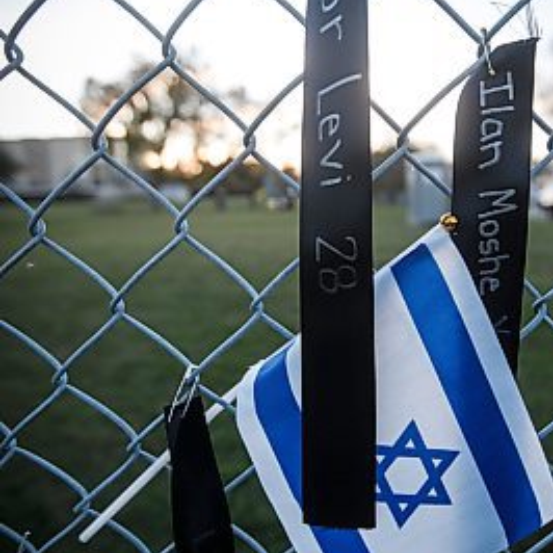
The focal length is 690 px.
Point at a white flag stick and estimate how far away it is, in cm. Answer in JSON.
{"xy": [146, 477], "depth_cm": 29.3}
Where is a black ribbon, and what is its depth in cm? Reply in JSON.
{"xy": [337, 202], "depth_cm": 26.0}
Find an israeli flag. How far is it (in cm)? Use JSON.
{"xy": [420, 443], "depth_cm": 29.8}
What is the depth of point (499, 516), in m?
0.303
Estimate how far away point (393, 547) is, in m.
0.305
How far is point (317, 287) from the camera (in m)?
0.269
